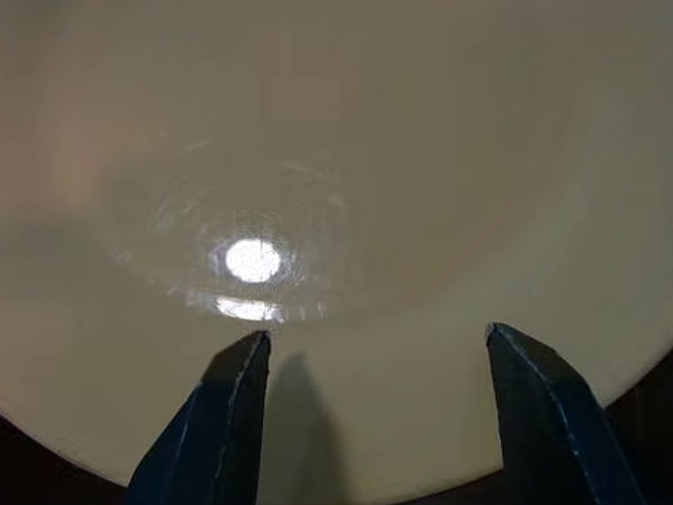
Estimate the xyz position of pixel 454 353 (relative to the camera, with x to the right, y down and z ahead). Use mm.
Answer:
(24, 21, 119)

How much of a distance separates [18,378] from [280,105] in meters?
0.09

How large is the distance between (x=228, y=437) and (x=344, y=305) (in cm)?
5.7

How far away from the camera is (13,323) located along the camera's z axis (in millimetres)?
131

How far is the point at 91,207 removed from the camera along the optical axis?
14.7cm

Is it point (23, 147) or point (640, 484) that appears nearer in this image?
point (640, 484)

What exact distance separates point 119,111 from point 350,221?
0.274 ft

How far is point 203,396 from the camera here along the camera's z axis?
8.1cm

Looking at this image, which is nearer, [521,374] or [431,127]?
[521,374]

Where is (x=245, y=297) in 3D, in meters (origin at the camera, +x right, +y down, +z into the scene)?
(-0.022, 0.011, 0.135)

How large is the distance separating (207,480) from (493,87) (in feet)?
0.35

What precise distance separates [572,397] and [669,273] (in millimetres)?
45

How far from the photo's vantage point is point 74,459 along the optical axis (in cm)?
11.3

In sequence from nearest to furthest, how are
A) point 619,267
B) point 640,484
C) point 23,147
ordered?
point 640,484 < point 619,267 < point 23,147

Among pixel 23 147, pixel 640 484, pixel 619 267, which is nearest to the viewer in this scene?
pixel 640 484

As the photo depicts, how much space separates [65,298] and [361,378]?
0.07 metres

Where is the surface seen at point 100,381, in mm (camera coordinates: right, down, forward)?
(-52, 28, 125)

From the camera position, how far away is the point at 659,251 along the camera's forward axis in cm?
11.1

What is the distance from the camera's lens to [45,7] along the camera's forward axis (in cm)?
16.9

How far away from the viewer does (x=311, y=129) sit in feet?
0.45

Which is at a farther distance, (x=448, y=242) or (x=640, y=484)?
(x=448, y=242)

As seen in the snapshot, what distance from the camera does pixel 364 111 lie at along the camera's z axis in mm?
137

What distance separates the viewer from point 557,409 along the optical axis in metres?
0.08
